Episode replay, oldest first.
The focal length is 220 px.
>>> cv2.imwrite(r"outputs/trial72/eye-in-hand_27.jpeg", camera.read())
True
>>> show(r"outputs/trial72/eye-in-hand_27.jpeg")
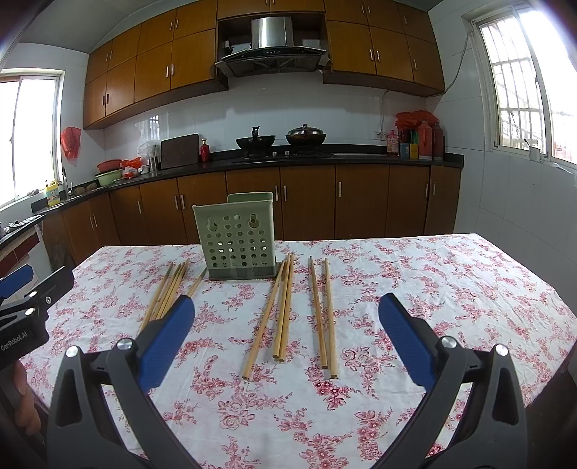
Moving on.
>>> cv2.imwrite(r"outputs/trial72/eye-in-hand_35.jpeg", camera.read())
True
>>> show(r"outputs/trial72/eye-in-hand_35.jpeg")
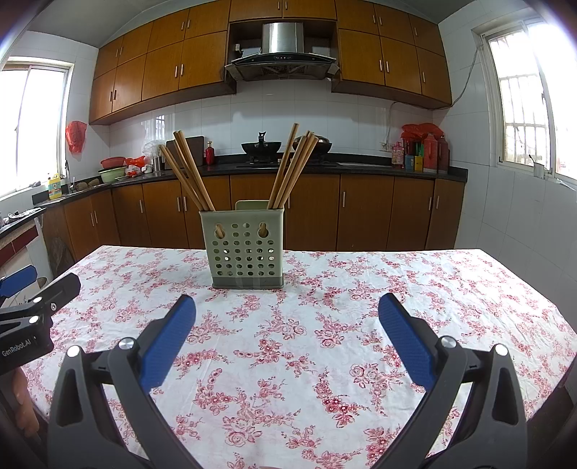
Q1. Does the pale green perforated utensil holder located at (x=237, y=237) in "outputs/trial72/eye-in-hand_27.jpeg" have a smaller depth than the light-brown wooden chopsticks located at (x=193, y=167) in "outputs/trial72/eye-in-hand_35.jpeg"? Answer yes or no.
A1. No.

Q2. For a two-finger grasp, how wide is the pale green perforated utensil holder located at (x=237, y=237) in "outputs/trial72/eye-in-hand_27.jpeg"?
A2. ~12.3cm.

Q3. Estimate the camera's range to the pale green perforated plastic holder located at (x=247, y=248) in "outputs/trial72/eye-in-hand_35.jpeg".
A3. ~33.8cm.

